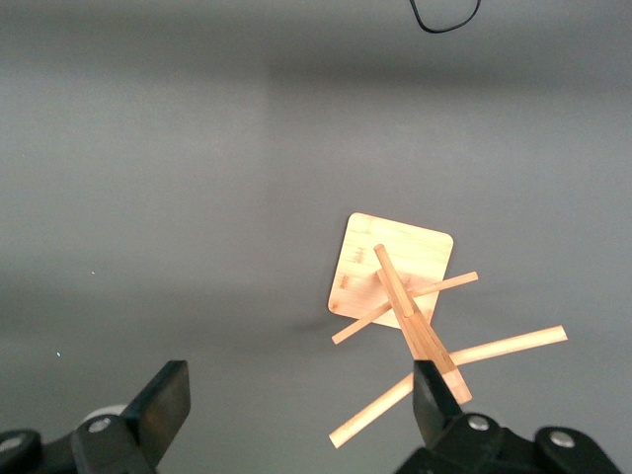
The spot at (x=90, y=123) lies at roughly 58.3 cm from the camera.
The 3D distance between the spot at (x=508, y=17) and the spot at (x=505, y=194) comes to 25.4 cm.
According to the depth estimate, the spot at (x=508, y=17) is 54.6 cm from the camera.
